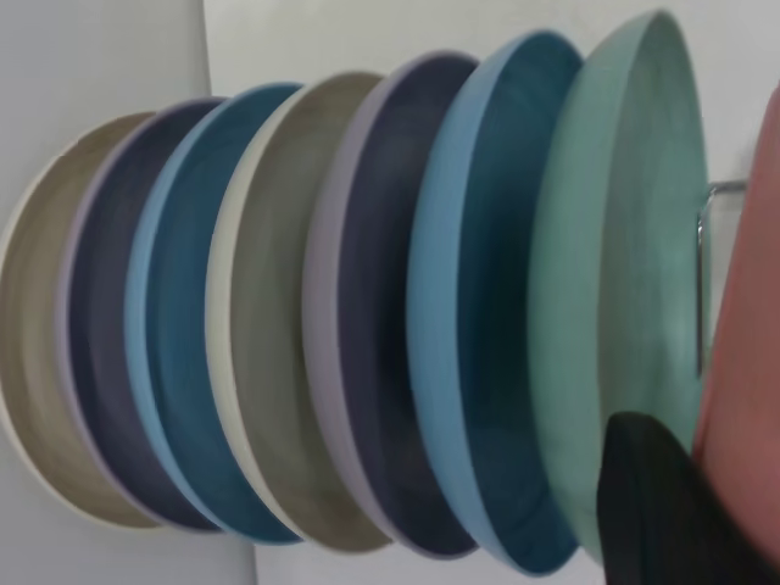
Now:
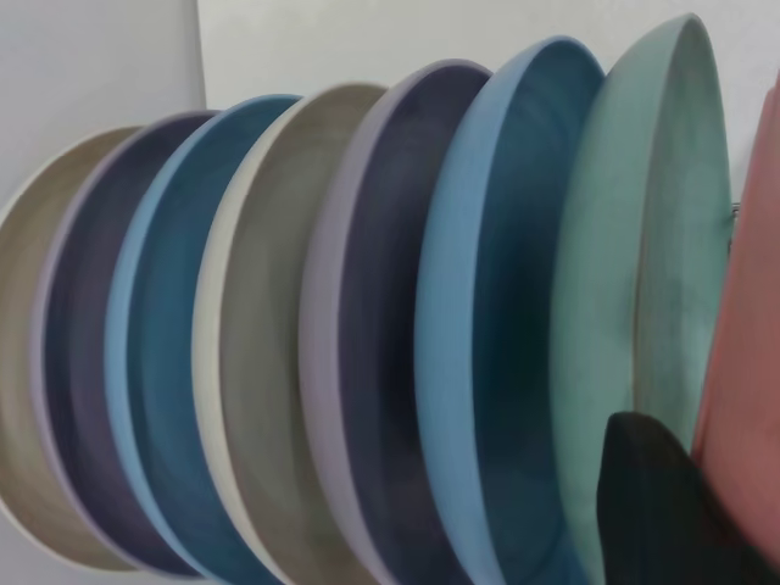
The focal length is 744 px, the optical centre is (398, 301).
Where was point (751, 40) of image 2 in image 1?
[729, 26]
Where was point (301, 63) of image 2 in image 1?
[302, 51]
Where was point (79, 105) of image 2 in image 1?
[92, 93]
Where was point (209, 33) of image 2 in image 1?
[213, 22]
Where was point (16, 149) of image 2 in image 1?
[34, 135]
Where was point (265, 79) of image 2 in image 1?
[267, 66]
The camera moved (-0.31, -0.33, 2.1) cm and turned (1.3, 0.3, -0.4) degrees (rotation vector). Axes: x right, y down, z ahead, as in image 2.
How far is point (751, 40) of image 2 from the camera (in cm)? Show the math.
Match in image 1: (729, 26)
Lens distortion: small
Without the rotation = (729, 26) rotated by (-1.3, -0.3, 0.4) degrees = (724, 48)
Shift in x = 724 - 751 = -27 px
Pixels from centre = 724 - 398 = 326 px
Depth = (focal length · move right - pixels from centre · move ahead) / shift = (744 · (-0.31) - 326 · 2.1) / (-27) = (-230.64 - 684.6) / (-27) = -915.24 / (-27) = 33.9 cm
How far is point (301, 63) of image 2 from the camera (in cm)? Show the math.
Match in image 1: (302, 51)
Lens distortion: small
Without the rotation = (302, 51) rotated by (-1.3, -0.3, 0.4) degrees = (300, 69)
Shift in y = 69 - 63 = 6 px, too small to triangulate
Estimated depth ≈ 42.4 cm
